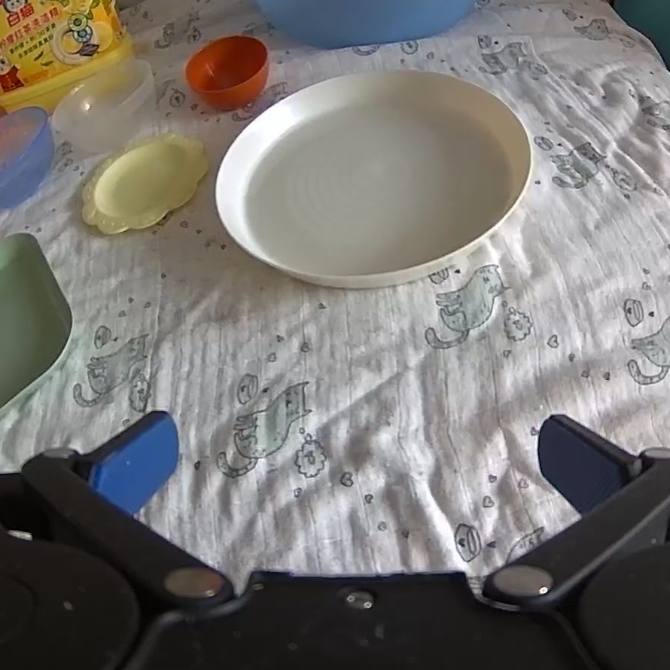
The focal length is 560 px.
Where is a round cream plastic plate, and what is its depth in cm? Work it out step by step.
Position in the image: (373, 178)
Endpoints: (215, 201), (534, 158)
Size in the image = √((534 - 215)² + (201 - 158)²) = 322 px
True size ≈ 18.7 cm
Depth = focal length × true size / size in the image = 560 × 18.7 / 322 = 32.5 cm
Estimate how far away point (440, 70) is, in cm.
40.2
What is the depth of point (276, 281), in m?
0.299
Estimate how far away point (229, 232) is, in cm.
29.8
